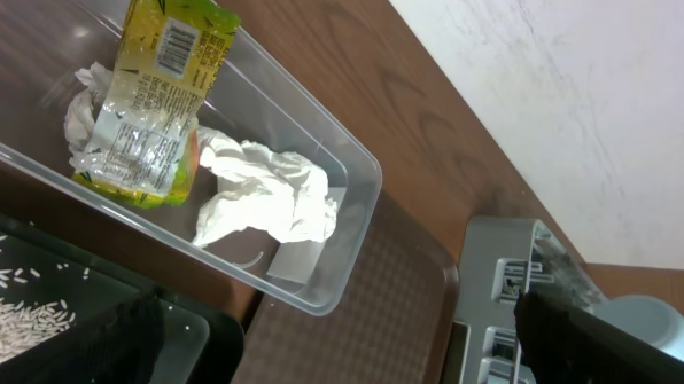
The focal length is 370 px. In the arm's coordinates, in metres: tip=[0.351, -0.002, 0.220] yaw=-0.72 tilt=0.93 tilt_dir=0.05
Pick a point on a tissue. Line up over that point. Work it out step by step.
Tissue: at (272, 200)
Where the gripper would land: (108, 254)
Gap right in the picture ≈ 0.093 m
Gap up in the picture ≈ 0.042 m
Picture right, in the arm's axes = (cos(yaw), sin(yaw)) = (cos(-0.72), sin(-0.72)) = (0.752, -0.659)
Picture up, in the arm's axes = (-sin(yaw), cos(yaw)) = (0.659, 0.752)
Move = gap right * picture right + gap up * picture up = 0.093 * (0.752, -0.659) + 0.042 * (0.659, 0.752) = (0.098, -0.030) m
Goal = tip + move = (0.351, -0.002) + (0.098, -0.030) = (0.449, -0.032) m
Distance to move = sqrt(0.098^2 + (-0.030)^2) = 0.102 m
Lined up before the move (within 0.02 m)? 0.102 >= 0.02, so no
